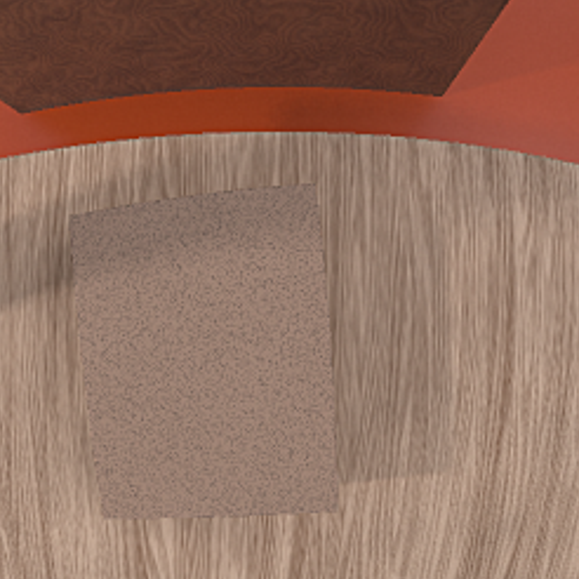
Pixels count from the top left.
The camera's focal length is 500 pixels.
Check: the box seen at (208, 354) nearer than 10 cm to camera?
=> no
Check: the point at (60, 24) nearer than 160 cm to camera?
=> yes
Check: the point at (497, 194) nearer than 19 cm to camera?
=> no
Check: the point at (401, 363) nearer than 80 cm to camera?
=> yes
